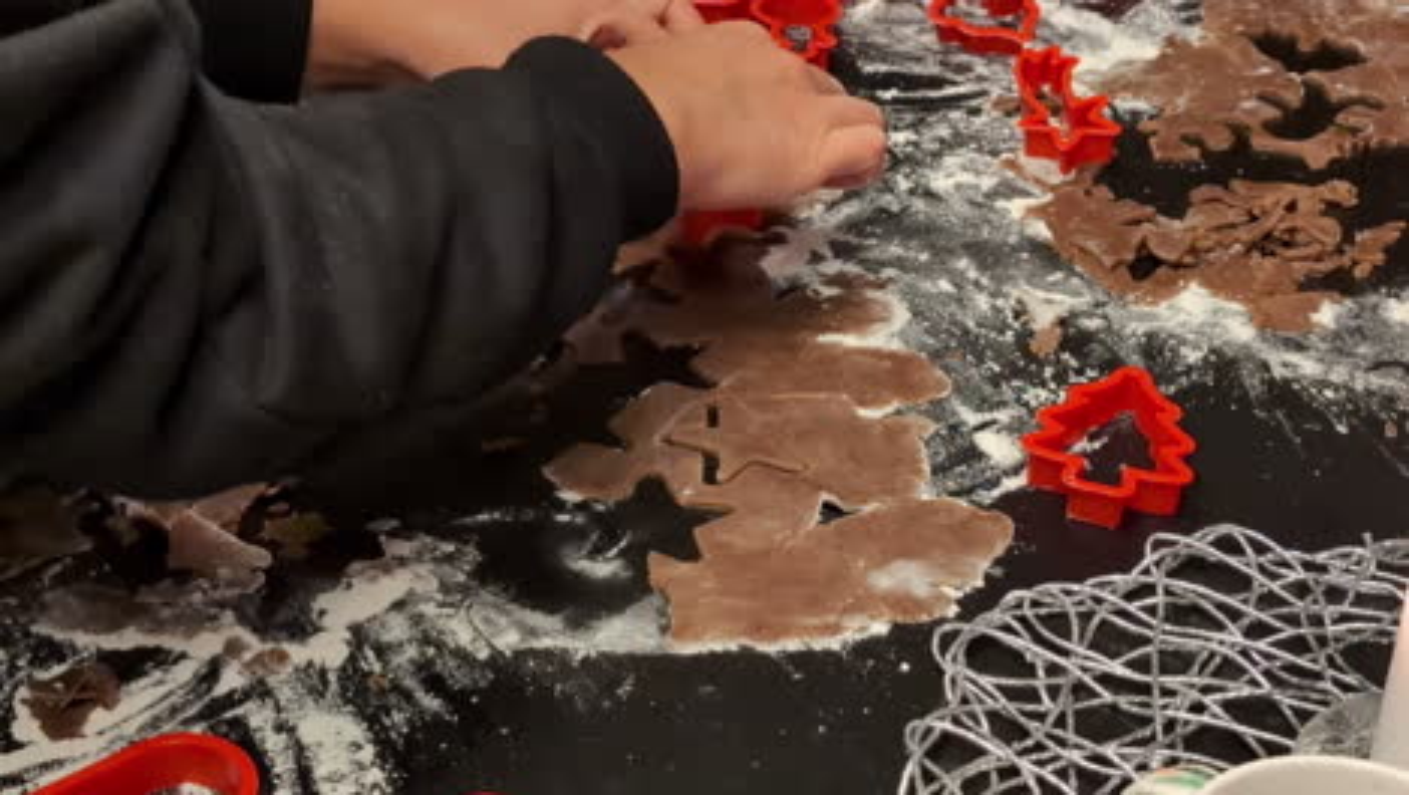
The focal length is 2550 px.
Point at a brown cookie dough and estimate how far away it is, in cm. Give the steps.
Position in the image: (787, 459)
Opposite edges: (660, 272), (889, 621)
Size in the image = √((889 - 660)² + (621 - 272)²) = 417 px
Physical size ≈ 16.8 cm
Depth = focal length · physical size / size in the image = 2550 · 16.8 / 417 = 102.7 cm
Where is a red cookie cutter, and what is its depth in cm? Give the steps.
Position in the image: (1133, 480)
Opposite edges: (1028, 453), (1196, 447)
Size in the image = √((1196 - 1028)² + (453 - 447)²) = 168 px
Physical size ≈ 6.7 cm
Depth = focal length · physical size / size in the image = 2550 · 6.7 / 168 = 101.7 cm
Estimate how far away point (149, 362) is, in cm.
87.8
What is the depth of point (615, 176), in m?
0.99
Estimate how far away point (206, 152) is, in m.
0.89
